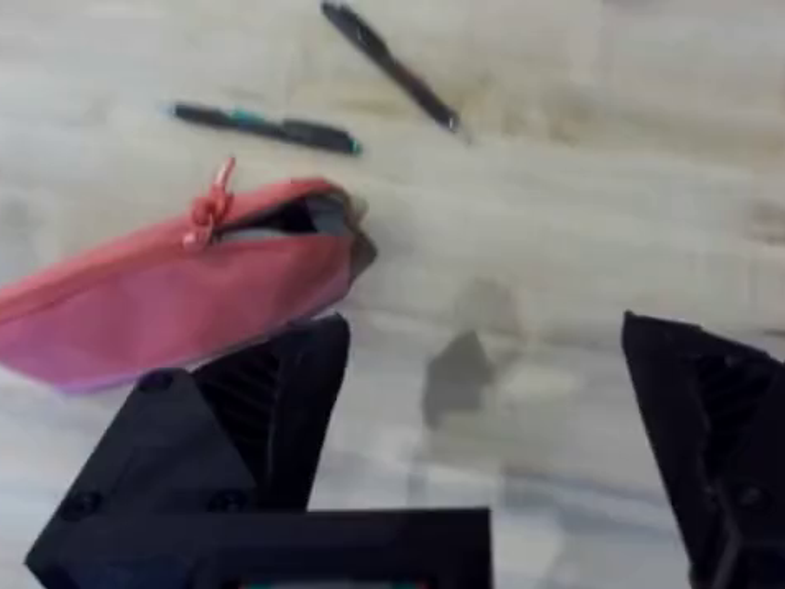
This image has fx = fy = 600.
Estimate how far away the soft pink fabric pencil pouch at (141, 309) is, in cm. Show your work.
True span: about 21.6 cm
Opposite edges: (26, 374), (346, 195)
Span in the image = sqrt((346 - 26)^2 + (374 - 195)^2) = 367 px
Distance = focal length * true span / span in the image = 600 * 21.6 / 367 = 35.3 cm
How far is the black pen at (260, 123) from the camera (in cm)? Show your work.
True span: about 13.3 cm
Opposite edges: (173, 106), (358, 143)
Span in the image = sqrt((358 - 173)^2 + (143 - 106)^2) = 189 px
Distance = focal length * true span / span in the image = 600 * 13.3 / 189 = 42.2 cm
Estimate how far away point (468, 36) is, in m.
0.420
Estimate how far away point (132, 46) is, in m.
0.431
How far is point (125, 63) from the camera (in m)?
0.429
